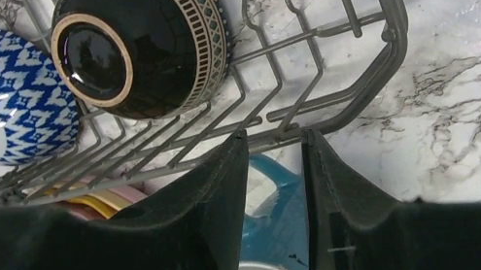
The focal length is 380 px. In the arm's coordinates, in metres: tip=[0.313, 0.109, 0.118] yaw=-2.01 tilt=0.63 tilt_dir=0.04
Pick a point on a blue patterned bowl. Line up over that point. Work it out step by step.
Blue patterned bowl: at (28, 117)
Spot straight below the gripper: (333, 71)
Gap right in the image ~ -0.220 m
Gap up in the image ~ -0.039 m
Image right, in the arm's axes = (cos(yaw), sin(yaw)) = (cos(-2.01), sin(-2.01)) = (-0.425, -0.905)
Image up, in the arm's axes = (-sin(yaw), cos(yaw)) = (0.905, -0.425)
Move = gap right * image right + gap up * image up = -0.220 * (-0.425, -0.905) + (-0.039) * (0.905, -0.425) = (0.058, 0.216) m
Target = tip + move = (0.313, 0.109) + (0.058, 0.216) = (0.371, 0.325) m
Distance to move = sqrt(0.058**2 + 0.216**2) = 0.224 m
Lined up to begin with (within 0.02 m)? 0.224 >= 0.02, so no
